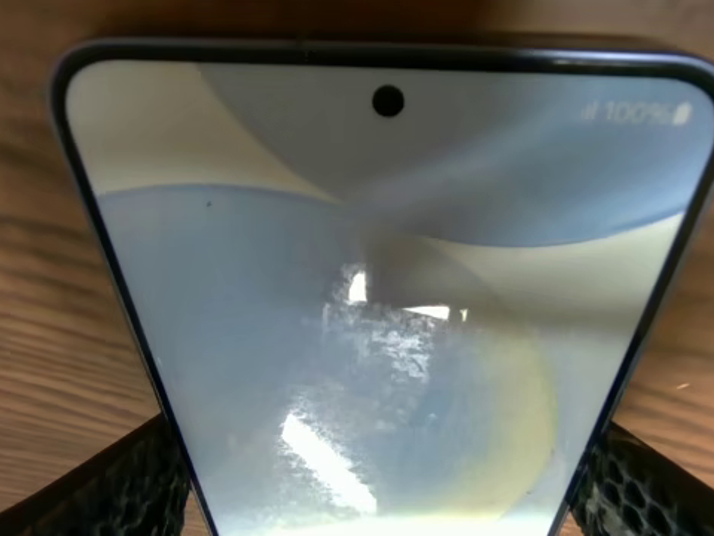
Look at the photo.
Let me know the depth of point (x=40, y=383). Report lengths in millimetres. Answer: 102
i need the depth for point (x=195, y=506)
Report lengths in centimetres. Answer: 12.1
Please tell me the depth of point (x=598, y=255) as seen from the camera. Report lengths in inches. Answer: 2.5
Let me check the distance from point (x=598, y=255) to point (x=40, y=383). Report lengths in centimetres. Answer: 10.7
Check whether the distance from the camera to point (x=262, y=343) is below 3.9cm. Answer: No.
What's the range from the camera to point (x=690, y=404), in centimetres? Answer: 8.7
